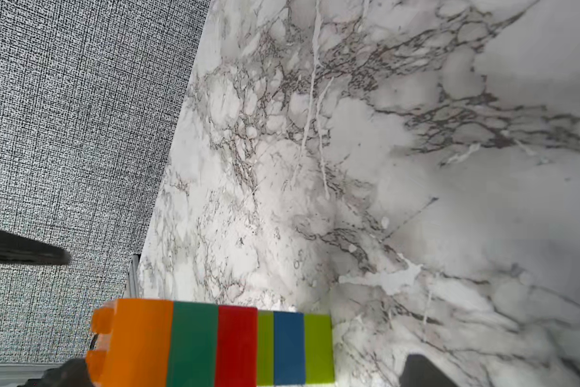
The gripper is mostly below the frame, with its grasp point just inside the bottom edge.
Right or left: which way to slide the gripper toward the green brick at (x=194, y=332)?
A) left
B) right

A)

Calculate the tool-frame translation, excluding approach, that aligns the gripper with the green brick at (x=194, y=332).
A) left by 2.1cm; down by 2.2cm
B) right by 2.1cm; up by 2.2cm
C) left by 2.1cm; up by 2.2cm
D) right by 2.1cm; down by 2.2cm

A)

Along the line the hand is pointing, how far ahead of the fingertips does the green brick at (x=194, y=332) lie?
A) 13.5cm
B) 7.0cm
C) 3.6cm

C)

